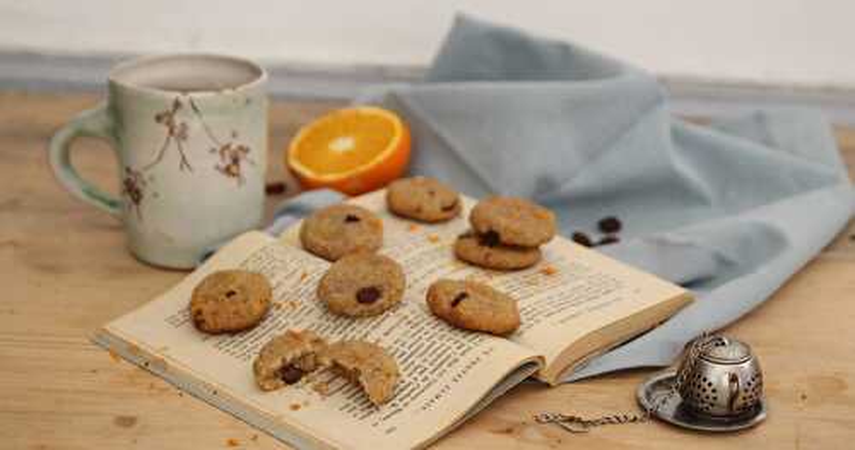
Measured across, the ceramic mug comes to 10.1cm.
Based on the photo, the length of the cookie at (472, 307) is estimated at 4.2cm.
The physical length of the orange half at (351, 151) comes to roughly 6.8cm.
